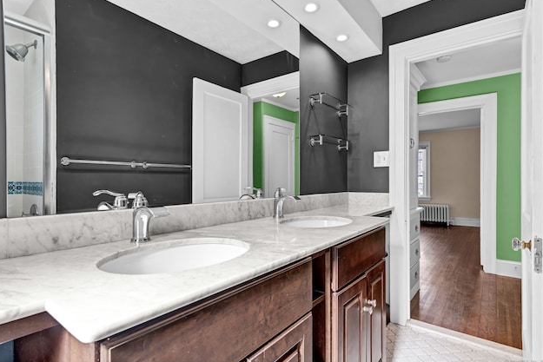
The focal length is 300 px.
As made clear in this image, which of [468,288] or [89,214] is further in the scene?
[468,288]

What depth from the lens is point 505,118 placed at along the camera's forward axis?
332 cm

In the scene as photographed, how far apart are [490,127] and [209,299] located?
154 inches

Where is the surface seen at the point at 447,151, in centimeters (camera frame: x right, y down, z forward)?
(401, -67, 678)

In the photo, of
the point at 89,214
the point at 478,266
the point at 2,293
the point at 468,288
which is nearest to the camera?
the point at 2,293

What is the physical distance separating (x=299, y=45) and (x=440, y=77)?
2460mm

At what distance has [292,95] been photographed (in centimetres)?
189

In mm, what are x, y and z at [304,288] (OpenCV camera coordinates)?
(103, 337, 937)

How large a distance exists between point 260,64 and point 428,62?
92.8 inches

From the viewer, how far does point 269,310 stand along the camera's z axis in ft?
2.59

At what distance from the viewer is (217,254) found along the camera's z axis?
3.41ft

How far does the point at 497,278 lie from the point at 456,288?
0.73 meters

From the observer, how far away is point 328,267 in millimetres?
1084

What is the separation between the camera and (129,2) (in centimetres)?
108

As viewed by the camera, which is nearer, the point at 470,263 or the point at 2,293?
the point at 2,293

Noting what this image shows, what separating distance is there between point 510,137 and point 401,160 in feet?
6.66

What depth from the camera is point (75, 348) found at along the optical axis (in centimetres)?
51

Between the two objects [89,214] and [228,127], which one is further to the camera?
[228,127]

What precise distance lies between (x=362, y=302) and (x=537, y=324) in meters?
0.61

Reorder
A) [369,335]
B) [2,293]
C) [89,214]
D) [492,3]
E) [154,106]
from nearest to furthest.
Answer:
[2,293] < [89,214] < [154,106] < [369,335] < [492,3]

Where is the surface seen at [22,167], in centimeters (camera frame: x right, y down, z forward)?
(-71, -4, 85)

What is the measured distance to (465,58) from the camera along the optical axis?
9.84 ft

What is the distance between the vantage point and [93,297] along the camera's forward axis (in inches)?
20.9
